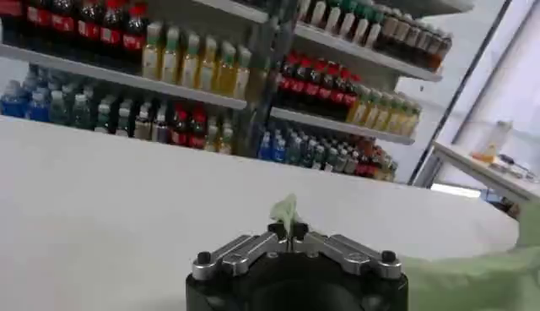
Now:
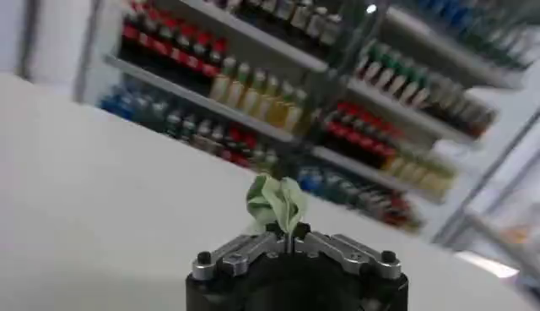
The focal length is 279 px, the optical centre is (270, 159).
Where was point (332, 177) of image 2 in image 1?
[295, 139]
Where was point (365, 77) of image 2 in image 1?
[313, 21]
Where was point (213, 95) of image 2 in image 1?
[145, 72]
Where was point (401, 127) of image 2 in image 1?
[359, 71]
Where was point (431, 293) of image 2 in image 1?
[421, 246]
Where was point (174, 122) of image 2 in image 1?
[107, 113]
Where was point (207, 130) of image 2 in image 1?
[148, 114]
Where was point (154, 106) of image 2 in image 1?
[78, 97]
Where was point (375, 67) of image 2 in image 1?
[321, 7]
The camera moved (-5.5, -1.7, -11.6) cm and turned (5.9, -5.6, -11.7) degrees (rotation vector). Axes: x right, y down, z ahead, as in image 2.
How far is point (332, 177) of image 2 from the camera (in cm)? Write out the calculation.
Same point in image 1: (295, 139)
Lens distortion: small
Without the rotation = (295, 139) rotated by (-5.9, 5.6, 11.7) degrees = (323, 176)
Shift in x = 323 - 332 = -9 px, too small to triangulate
Depth ≈ 150.4 cm
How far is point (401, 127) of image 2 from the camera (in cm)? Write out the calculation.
Same point in image 1: (359, 71)
Lens distortion: small
Without the rotation = (359, 71) rotated by (-5.9, 5.6, 11.7) degrees = (401, 121)
Shift in y = 121 - 127 = -6 px, too small to triangulate
Depth ≈ 176.1 cm
